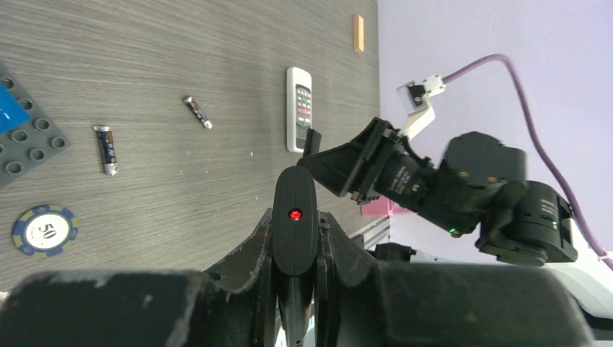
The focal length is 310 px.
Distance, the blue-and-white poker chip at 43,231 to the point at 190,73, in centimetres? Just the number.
20.4
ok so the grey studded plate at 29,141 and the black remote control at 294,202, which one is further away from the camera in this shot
grey studded plate
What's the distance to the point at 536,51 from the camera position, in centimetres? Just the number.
68.7
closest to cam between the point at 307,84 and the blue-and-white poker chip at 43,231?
blue-and-white poker chip at 43,231
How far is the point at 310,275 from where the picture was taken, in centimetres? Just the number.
9.3
